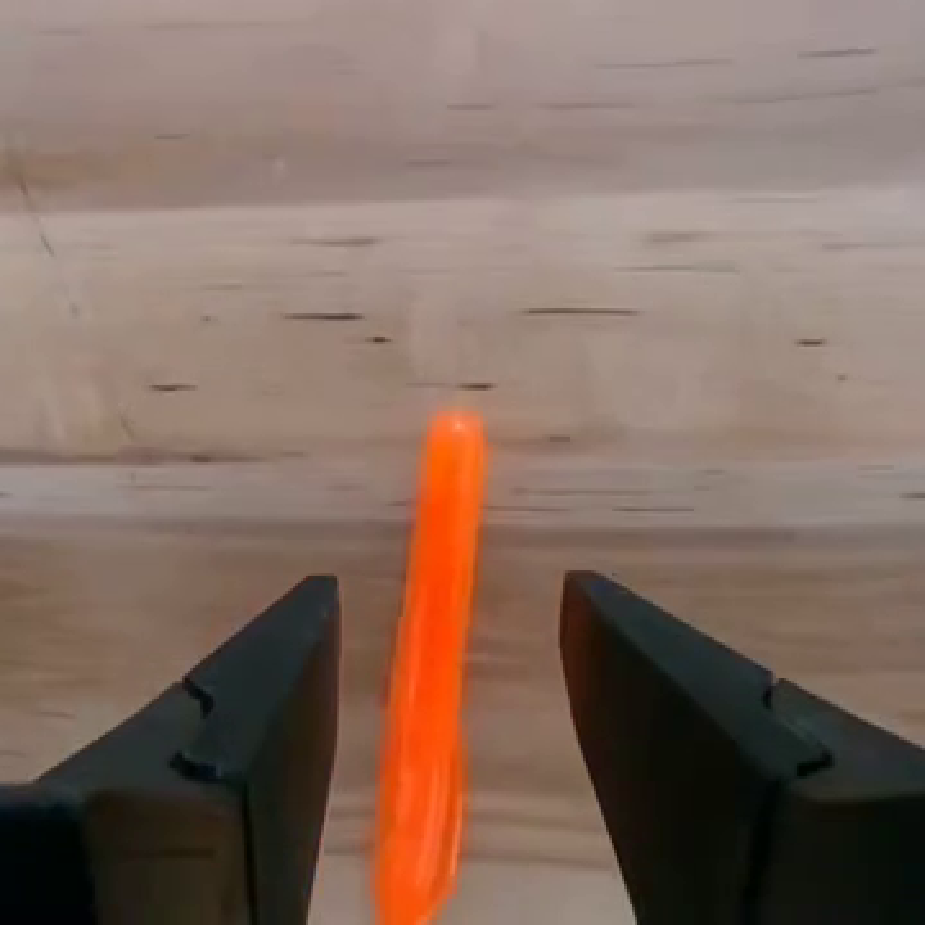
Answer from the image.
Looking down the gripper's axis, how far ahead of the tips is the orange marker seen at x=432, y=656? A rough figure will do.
0.03 meters.
